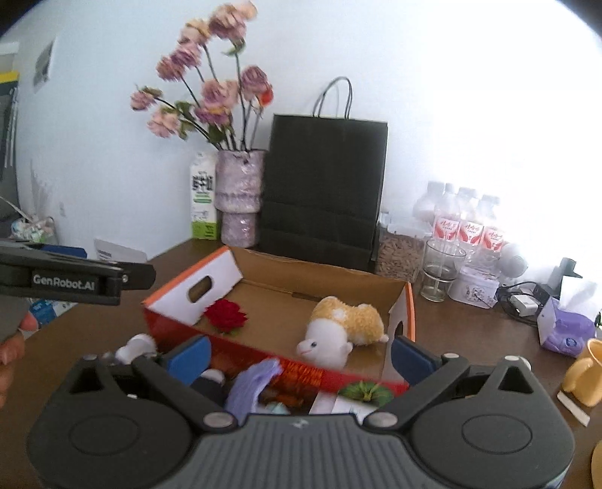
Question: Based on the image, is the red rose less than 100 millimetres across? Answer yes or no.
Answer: yes

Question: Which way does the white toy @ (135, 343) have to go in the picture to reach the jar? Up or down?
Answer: up

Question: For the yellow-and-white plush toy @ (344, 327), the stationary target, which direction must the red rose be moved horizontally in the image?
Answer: right

